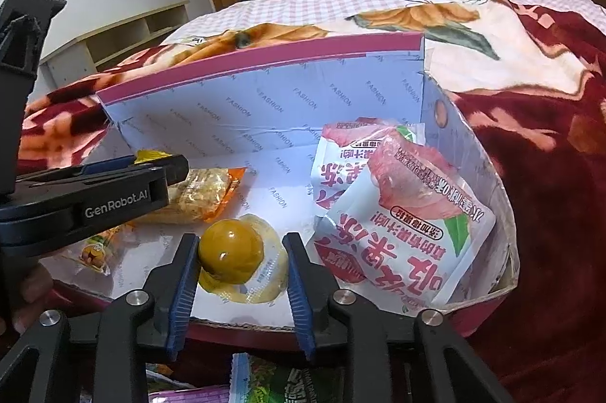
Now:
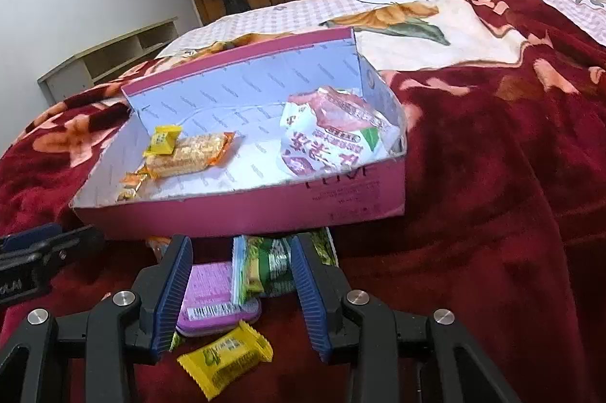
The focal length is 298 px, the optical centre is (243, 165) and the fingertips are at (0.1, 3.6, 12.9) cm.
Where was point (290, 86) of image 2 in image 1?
[324, 106]
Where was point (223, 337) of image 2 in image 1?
out of view
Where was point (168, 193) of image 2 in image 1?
[148, 249]
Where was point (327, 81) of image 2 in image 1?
[377, 107]
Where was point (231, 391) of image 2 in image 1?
out of view
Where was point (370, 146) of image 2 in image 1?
[455, 247]
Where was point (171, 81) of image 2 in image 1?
[159, 89]
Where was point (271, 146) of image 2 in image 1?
[292, 197]
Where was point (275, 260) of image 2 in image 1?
out of view
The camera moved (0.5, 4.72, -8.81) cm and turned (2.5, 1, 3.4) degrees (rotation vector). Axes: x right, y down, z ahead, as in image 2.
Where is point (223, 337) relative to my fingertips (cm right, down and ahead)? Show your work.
Match in image 1: out of view, so can't triangulate
Estimated depth ≈ 14.8 cm
Right of the camera ≈ -1.1 cm
Down from the camera ≈ 9.8 cm
Offset = (right, down, depth) - fingertips = (-1.1, 9.8, 14.8) - (0.1, 3.6, 12.9) = (-1.2, 6.2, 1.9) cm
Would closing now pinch that exact spot? no
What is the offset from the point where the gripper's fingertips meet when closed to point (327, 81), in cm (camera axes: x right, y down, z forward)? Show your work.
Match in image 1: (377, 107)
Lens distortion: too large to triangulate
Estimated depth ≈ 29.4 cm
Right of the camera ≈ 8.8 cm
Down from the camera ≈ -8.8 cm
Offset = (right, down, depth) - fingertips = (8.8, -8.8, 29.4) - (0.1, 3.6, 12.9) = (8.7, -12.4, 16.5) cm
Would closing now pinch that exact spot? no
